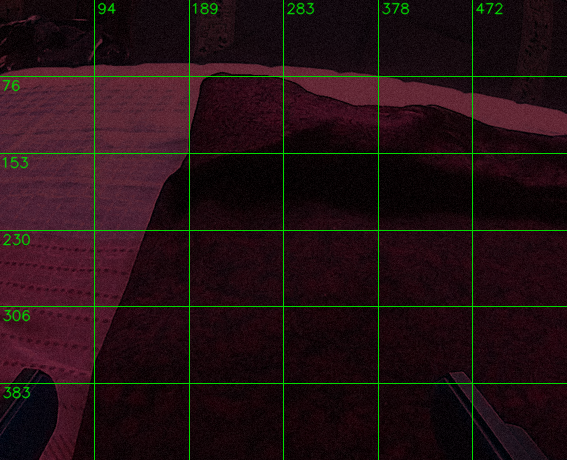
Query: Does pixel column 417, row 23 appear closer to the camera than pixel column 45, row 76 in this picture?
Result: No.
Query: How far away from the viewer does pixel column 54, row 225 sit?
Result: 31.1 centimeters.
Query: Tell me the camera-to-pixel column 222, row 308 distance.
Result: 23.3 centimeters.
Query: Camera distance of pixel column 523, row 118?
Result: 62.0 centimeters.
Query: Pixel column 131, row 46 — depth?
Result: 136.5 centimeters.
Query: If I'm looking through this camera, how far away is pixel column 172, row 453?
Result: 16.4 centimeters.
